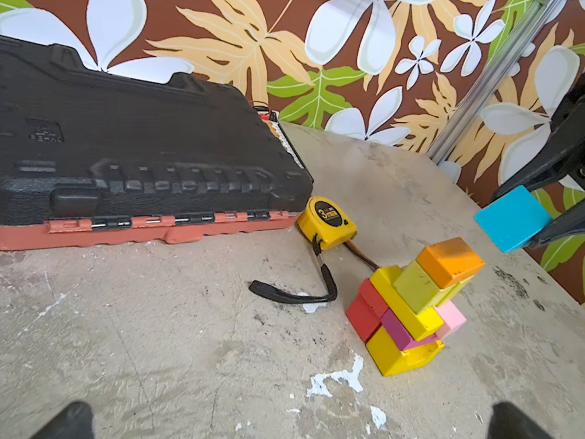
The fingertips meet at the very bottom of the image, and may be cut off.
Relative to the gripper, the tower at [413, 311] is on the right.
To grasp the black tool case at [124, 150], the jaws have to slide left.
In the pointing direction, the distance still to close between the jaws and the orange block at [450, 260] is 7.2in.
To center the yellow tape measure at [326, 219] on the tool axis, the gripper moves 1.6in to the right and 4.5in down.
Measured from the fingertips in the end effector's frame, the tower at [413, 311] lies 3.8in to the right, 4.8in down and 6.9in forward.
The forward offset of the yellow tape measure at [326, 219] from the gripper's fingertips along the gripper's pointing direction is 11.9in.
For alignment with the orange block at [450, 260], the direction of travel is right.
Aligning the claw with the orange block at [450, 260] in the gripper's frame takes 4.8in to the right and 3.3in down.
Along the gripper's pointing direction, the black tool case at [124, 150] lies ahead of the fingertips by 8.3in.
